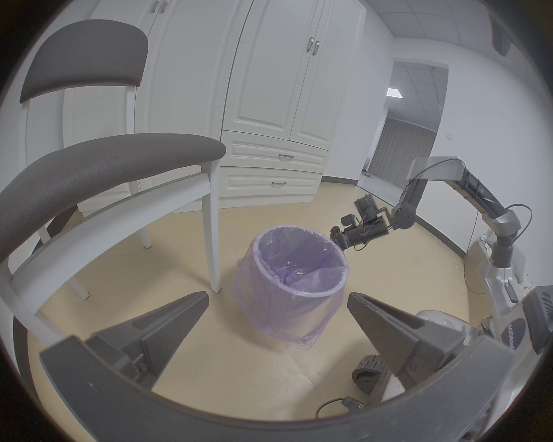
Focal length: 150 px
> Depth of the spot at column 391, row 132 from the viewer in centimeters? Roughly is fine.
453 cm.
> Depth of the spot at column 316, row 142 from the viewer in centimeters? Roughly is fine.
93 cm.
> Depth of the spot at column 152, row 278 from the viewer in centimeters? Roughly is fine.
40 cm.
